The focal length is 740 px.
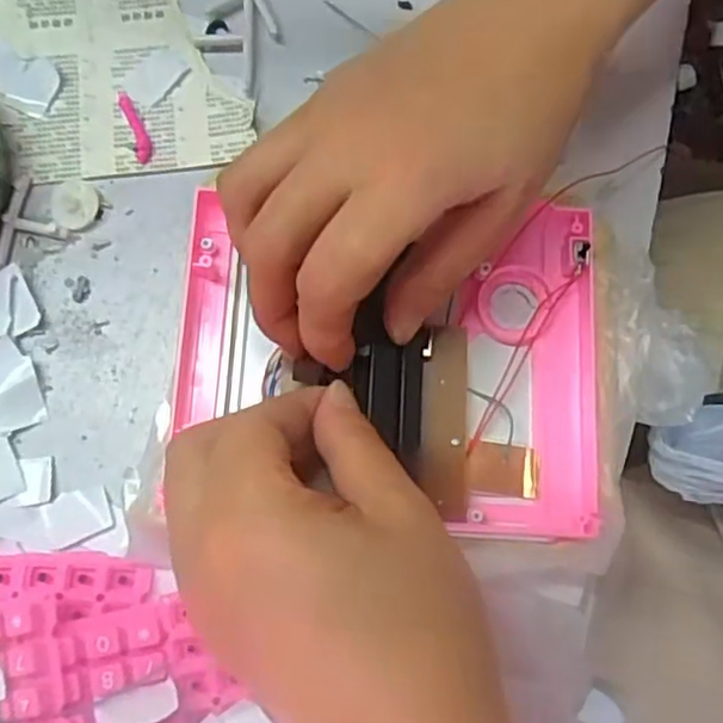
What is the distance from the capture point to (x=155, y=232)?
345 millimetres

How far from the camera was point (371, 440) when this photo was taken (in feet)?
0.76

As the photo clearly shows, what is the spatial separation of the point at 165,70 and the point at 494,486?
24.9 centimetres

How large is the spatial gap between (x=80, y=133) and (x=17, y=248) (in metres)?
0.06

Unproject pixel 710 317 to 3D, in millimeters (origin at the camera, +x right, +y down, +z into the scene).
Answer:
(189, -24, 401)

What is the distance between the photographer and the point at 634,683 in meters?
0.36

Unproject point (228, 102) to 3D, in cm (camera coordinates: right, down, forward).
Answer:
(-6.4, -12.4, 35.5)

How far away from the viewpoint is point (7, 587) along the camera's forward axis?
0.29m

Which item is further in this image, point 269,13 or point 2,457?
point 269,13

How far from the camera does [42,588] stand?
0.29 meters

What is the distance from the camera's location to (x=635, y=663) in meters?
0.35

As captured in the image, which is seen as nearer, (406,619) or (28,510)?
(406,619)

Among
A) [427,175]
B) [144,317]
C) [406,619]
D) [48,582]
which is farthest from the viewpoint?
[144,317]

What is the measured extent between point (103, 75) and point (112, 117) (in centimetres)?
2.3

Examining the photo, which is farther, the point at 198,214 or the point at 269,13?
the point at 269,13

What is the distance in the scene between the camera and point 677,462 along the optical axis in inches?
11.41

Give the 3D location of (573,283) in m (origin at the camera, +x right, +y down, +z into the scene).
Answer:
(0.086, -0.032, 0.301)

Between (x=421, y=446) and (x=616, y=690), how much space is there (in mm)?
180

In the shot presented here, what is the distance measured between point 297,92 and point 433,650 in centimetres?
27.4

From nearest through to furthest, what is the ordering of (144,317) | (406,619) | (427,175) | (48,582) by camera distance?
(406,619)
(427,175)
(48,582)
(144,317)

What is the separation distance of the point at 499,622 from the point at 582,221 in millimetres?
169

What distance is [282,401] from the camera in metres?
0.25

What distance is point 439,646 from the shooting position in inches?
7.31
